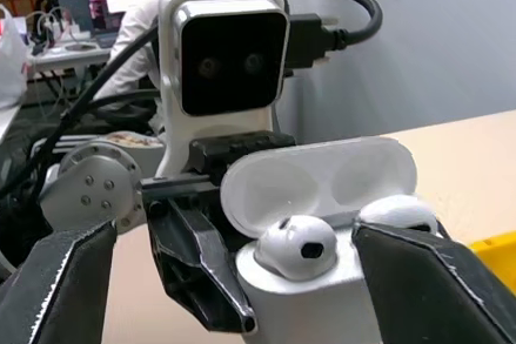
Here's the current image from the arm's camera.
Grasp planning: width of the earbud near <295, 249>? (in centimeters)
I'd estimate 2.2 cm.
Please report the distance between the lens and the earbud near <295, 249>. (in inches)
I'd say 4.5 in.
